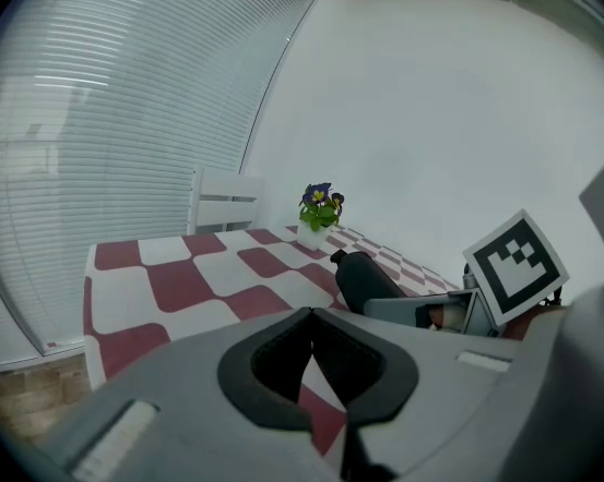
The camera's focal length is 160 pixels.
Distance from camera: which is greater, point [431, 148] or point [238, 201]?
=> Point [238, 201] is the farther one.
Distance of point [413, 255] from camera < 80 centimeters?
=> Yes.
depth of point [348, 200]
No need to be exact.
=> Looks like 72 centimeters.
How far is point [395, 113] from where the picture was taken? No need to be exact.
=> Looks like 53 centimeters.
Depth reading at point [200, 137]? No need to be exact.
=> Looks like 51 centimeters.
I want to know how far point [199, 157] is from the camera. No need to be exact.
=> Estimated at 55 centimeters.
